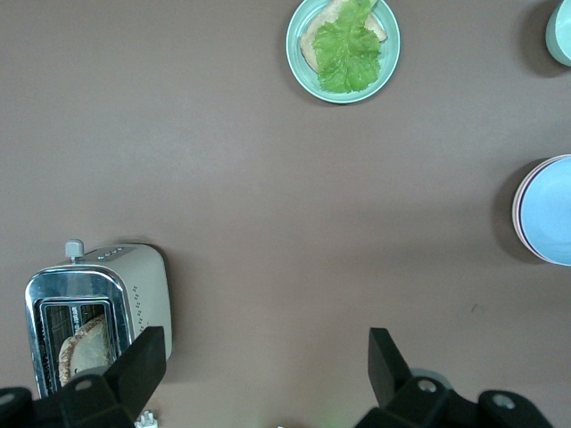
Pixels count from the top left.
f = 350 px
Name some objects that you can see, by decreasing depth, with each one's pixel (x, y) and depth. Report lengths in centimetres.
blue plate: [545, 213], 64.1 cm
blue plate: [518, 195], 62.3 cm
mint green plate: [384, 75], 61.8 cm
green lettuce leaf: [347, 53], 60.3 cm
bread slice: [330, 12], 60.0 cm
silver toaster: [83, 311], 52.8 cm
bread slice: [88, 349], 50.7 cm

